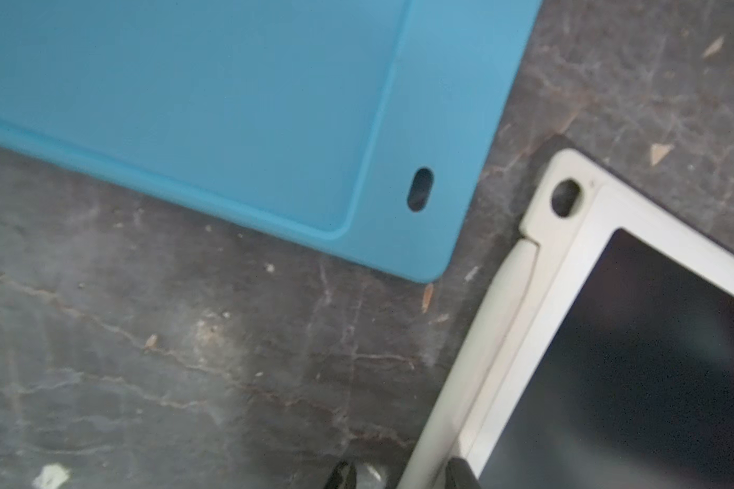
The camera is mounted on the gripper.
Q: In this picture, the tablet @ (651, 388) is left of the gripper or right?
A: right
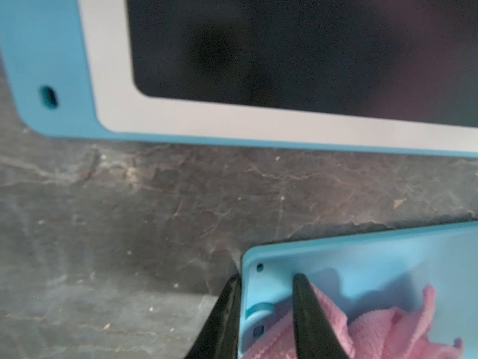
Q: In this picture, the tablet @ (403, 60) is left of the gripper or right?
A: right
